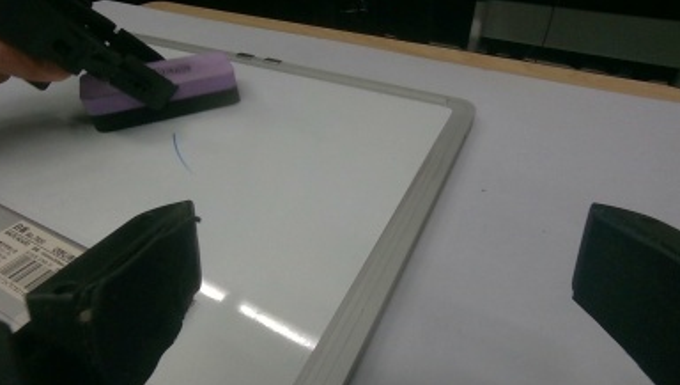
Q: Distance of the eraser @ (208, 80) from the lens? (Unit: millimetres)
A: 298
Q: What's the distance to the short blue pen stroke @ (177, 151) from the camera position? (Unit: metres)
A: 0.268
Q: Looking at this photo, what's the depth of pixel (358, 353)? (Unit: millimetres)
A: 154
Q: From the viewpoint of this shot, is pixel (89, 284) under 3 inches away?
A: yes
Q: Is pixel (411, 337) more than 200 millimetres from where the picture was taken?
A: no
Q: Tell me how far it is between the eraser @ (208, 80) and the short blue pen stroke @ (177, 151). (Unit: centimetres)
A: 6.6
